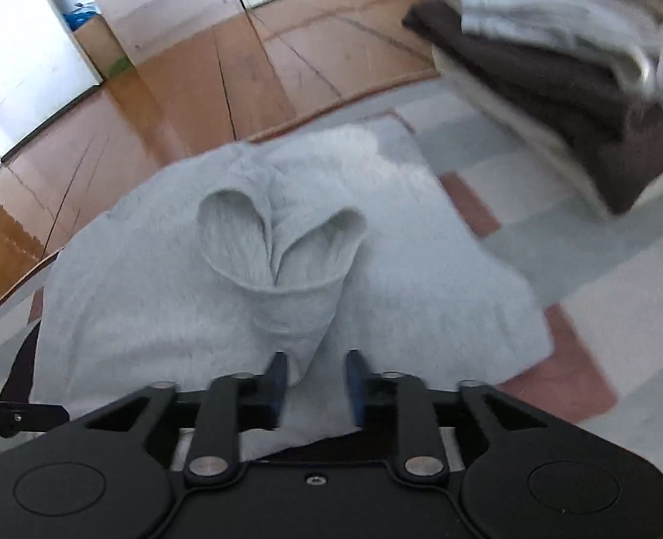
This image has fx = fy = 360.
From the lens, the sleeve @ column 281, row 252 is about 177 millimeters away.
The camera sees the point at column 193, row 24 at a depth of 975 millimeters.
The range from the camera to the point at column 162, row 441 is 65 millimeters.
